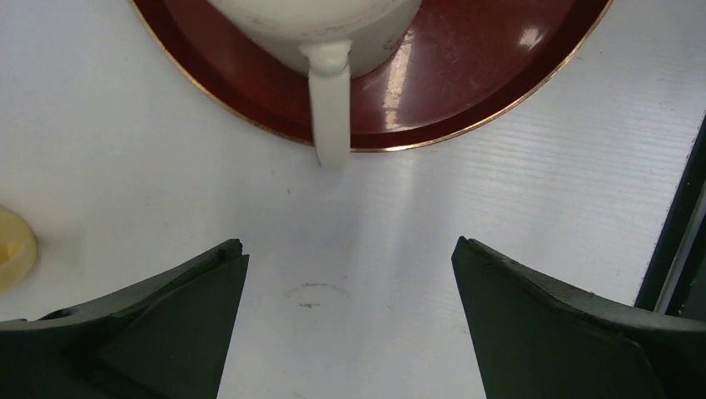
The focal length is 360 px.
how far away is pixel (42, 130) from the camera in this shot About 0.249 m.
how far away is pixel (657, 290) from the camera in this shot About 0.260 m.
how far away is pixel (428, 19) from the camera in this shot About 0.221 m.
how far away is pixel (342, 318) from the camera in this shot About 0.270 m.
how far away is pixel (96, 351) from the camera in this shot About 0.062 m.
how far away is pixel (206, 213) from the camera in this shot About 0.257 m.
